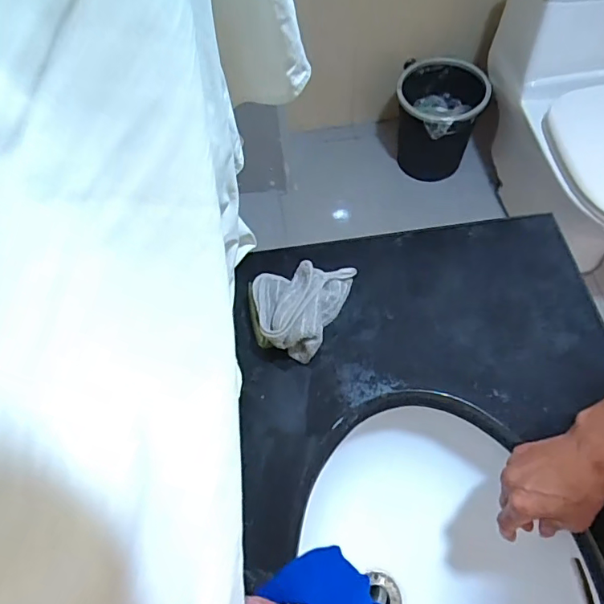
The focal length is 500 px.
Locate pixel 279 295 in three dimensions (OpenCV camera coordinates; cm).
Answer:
(-2.7, -0.8, 60.4)

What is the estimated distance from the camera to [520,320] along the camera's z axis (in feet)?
1.992

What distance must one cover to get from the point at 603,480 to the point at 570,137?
1247 millimetres

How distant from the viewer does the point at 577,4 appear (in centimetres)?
120.3

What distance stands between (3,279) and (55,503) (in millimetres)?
60

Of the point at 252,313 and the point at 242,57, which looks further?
the point at 252,313

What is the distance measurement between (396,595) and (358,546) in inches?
2.77

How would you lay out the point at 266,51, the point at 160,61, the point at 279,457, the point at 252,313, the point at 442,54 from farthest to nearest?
the point at 442,54, the point at 252,313, the point at 279,457, the point at 266,51, the point at 160,61

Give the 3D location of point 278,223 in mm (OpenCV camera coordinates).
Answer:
(-90, -296, 1876)

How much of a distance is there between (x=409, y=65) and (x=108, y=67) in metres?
1.745

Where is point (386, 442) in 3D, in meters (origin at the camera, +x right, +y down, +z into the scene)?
(0.113, 0.186, 0.659)

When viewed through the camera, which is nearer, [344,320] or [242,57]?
[242,57]

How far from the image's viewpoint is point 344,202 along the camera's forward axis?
74.54 inches

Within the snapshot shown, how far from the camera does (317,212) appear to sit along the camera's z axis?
1.876m

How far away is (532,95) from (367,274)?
1.020m

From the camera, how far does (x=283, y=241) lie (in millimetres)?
1933

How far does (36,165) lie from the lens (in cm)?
14.2

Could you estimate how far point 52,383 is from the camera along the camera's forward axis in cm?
14.1

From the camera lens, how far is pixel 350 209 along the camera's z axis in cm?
189.1

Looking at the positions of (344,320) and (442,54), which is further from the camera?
(442,54)

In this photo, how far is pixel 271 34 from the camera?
1.353ft

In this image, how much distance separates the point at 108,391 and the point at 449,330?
1.660 feet

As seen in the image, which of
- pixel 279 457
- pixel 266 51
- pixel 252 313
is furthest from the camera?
pixel 252 313
